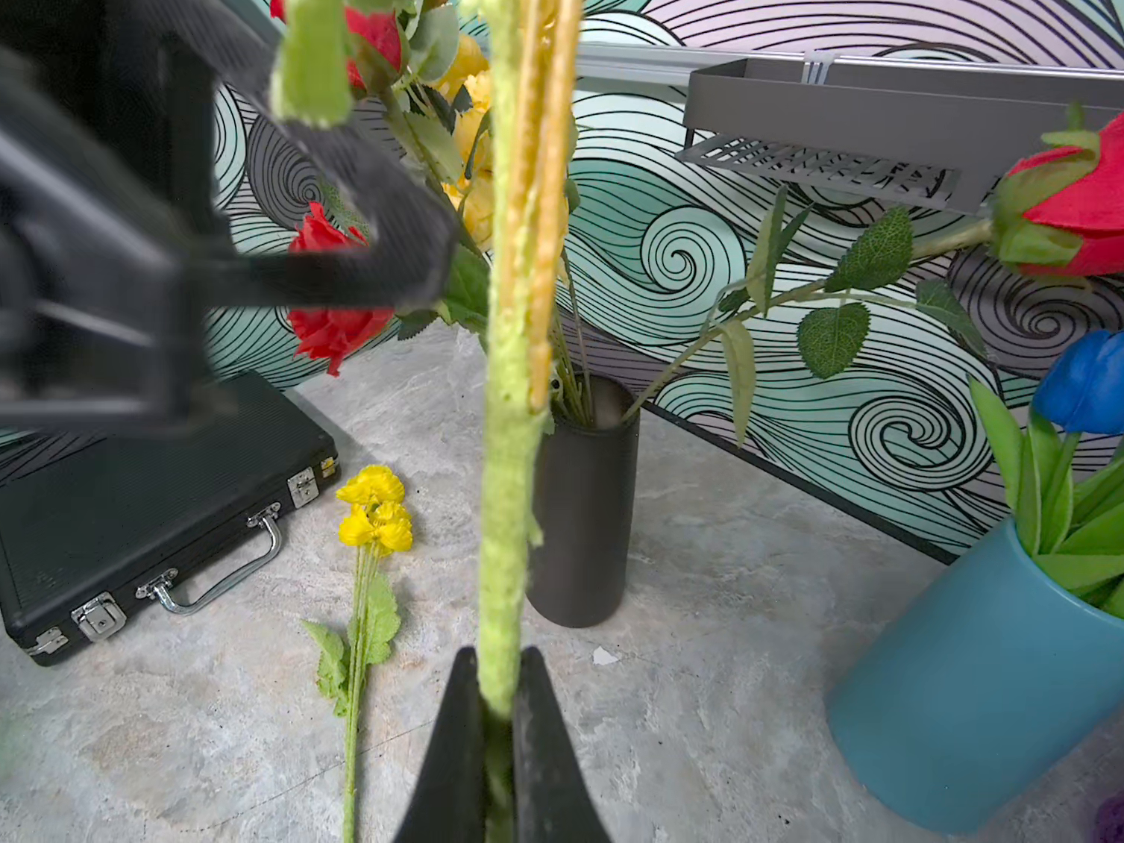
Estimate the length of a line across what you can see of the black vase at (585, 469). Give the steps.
True span ≈ 21.6 cm
Endpoints: (571, 626), (594, 376)
Span in pixels = √((594 - 571)² + (626 - 376)²) = 251 px
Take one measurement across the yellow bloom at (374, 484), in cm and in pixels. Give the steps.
True span ≈ 6.9 cm
Endpoints: (338, 490), (401, 481)
Span in pixels = √((401 - 338)² + (490 - 481)²) = 64 px
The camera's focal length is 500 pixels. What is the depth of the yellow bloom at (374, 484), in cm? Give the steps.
Distance from the camera = focal length × true span / span in pixels = 500 × 6.9 / 64 = 53.9 cm
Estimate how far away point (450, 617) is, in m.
0.470
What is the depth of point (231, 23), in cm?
9.2
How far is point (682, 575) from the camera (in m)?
0.508
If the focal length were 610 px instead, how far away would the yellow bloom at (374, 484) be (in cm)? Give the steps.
Distance from the camera = focal length × true span / span in pixels = 610 × 6.9 / 64 = 65.8 cm
